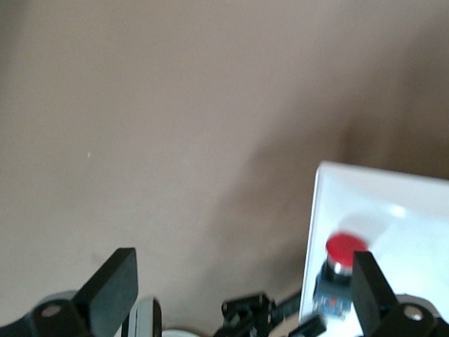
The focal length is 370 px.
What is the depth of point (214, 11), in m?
0.437
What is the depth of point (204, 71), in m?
0.469
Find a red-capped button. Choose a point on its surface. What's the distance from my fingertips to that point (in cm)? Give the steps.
Where the fingertips would meet: at (247, 260), depth ≈ 16.4 cm
Red-capped button: at (342, 243), depth ≈ 33.0 cm
Ahead = object depth - fingertip depth = 33.0 - 16.4 = 16.6 cm
Right of the fingertips ≈ 7.4 cm
Down from the fingertips ≈ 4.6 cm
Distance = √(ahead² + right² + down²) = √(16.6² + 7.4² + 4.6²) = 18.7 cm
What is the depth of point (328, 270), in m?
0.347
